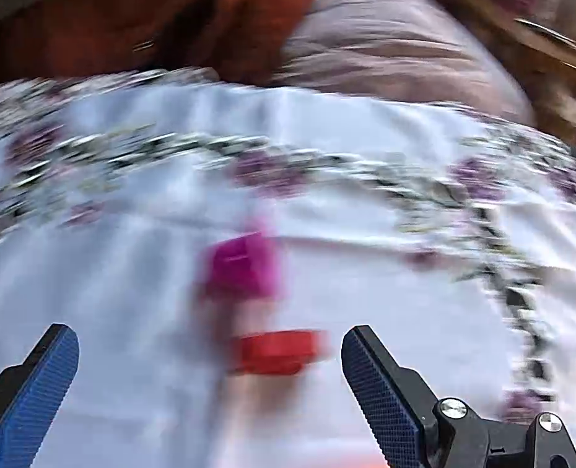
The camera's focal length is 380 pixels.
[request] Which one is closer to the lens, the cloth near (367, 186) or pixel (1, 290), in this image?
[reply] Pixel (1, 290).
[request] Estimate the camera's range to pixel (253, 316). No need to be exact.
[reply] About 9 in.
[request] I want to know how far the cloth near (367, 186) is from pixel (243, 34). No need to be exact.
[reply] About 14 in.
